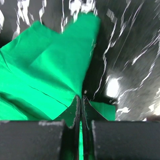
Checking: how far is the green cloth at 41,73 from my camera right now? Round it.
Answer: ~21 centimetres
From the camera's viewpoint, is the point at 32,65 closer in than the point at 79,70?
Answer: no
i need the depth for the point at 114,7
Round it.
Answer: ~20 centimetres
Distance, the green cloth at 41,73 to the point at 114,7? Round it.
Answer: ~15 centimetres
